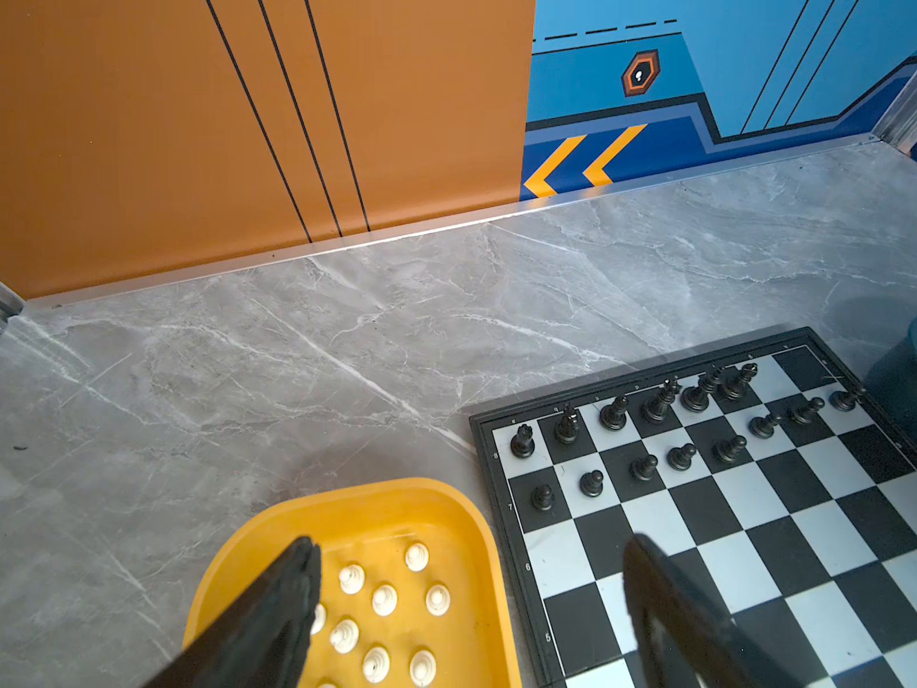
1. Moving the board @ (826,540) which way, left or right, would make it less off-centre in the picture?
left
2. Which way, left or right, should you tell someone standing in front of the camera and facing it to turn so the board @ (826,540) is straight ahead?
left
